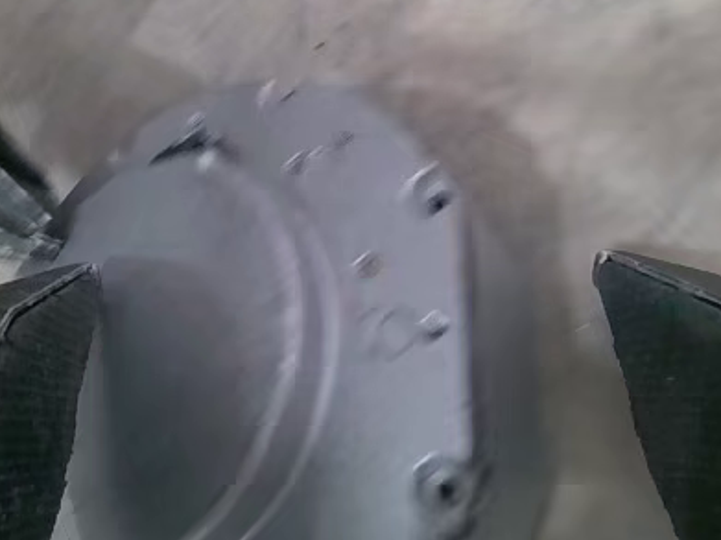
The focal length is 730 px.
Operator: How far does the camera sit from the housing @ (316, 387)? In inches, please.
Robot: 3.4
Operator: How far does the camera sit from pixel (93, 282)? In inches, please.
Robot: 4.0
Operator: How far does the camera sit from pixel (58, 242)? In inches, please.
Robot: 4.9
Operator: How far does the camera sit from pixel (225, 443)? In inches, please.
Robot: 3.4
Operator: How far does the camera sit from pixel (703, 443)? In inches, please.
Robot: 3.1
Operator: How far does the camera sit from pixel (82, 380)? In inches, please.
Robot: 4.1
